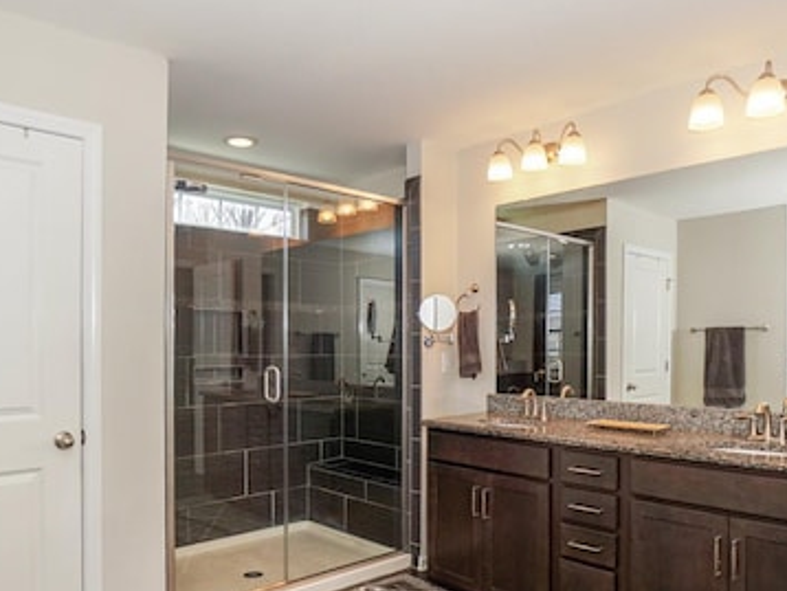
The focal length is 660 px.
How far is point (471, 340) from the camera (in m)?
3.736
